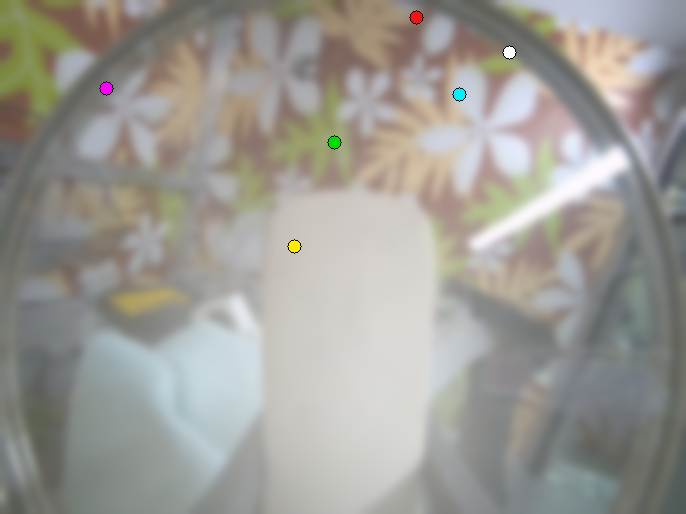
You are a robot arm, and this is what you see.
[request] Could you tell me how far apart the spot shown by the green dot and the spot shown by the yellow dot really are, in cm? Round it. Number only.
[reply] 70
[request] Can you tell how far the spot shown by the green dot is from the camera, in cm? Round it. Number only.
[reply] 71
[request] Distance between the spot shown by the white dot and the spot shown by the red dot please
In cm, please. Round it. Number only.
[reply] 67
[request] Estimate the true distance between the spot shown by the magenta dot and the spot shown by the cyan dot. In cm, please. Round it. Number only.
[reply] 69
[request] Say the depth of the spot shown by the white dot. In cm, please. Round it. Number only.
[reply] 13
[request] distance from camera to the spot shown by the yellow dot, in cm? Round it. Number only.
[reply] 6
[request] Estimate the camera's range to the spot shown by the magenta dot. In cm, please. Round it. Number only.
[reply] 14
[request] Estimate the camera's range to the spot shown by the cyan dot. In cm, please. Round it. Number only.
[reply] 65
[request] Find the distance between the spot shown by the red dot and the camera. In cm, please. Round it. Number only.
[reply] 64
